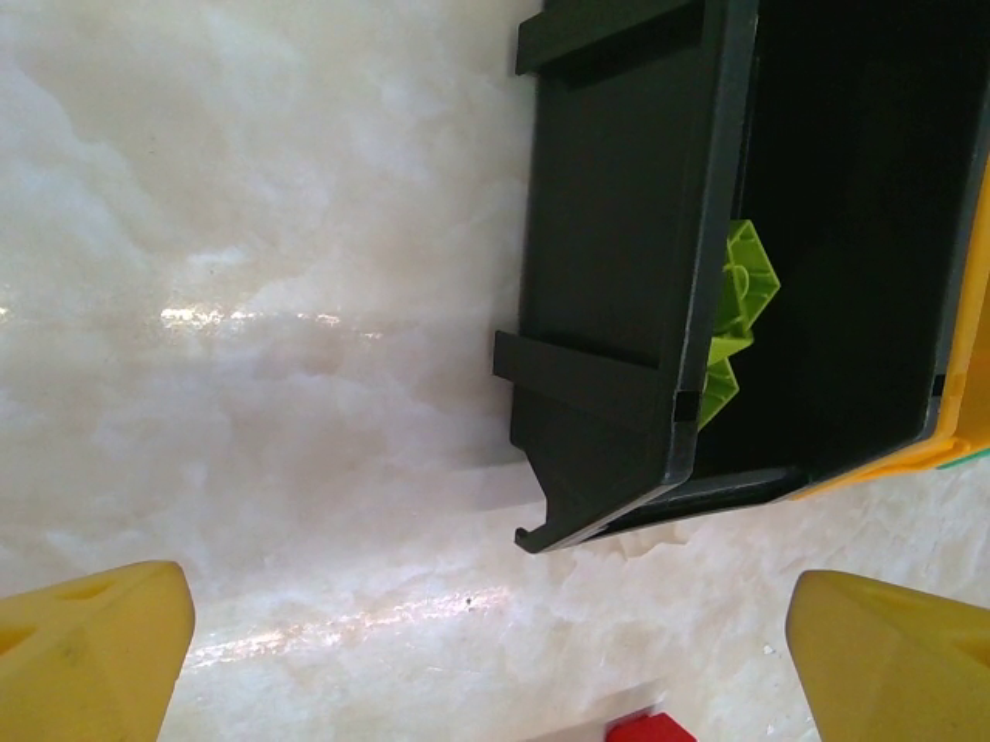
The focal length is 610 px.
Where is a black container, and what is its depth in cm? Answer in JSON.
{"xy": [826, 122], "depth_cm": 21.2}
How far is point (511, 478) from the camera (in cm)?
21.0
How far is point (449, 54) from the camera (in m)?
0.171
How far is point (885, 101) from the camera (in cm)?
19.6
